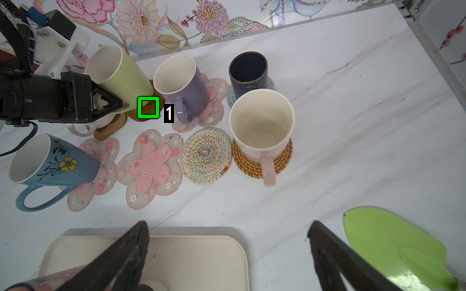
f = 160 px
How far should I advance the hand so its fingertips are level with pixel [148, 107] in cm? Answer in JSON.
{"result_cm": 31.8}
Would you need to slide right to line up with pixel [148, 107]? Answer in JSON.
{"result": false}
